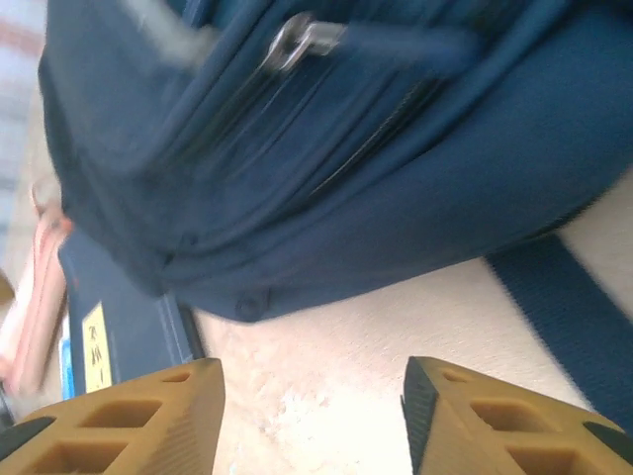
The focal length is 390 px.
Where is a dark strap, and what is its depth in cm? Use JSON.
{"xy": [575, 317], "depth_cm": 11.3}
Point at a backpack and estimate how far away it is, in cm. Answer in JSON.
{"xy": [311, 197], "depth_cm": 11.6}
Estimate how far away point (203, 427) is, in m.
0.078
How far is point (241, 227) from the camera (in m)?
0.128
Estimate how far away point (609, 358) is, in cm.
10.6
